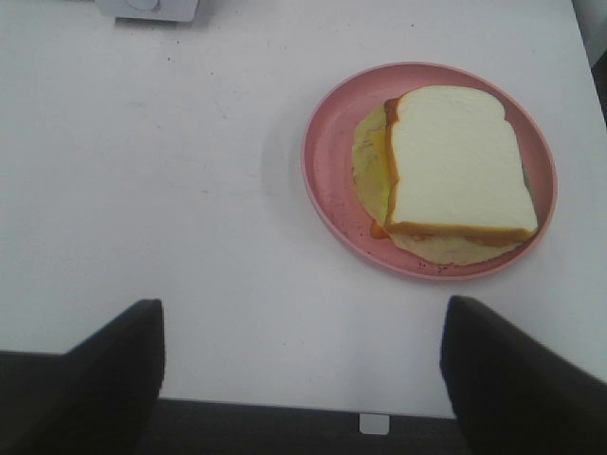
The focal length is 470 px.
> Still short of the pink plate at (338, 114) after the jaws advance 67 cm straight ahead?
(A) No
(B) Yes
(A)
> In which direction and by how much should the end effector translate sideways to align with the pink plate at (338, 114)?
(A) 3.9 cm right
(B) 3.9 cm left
(A)
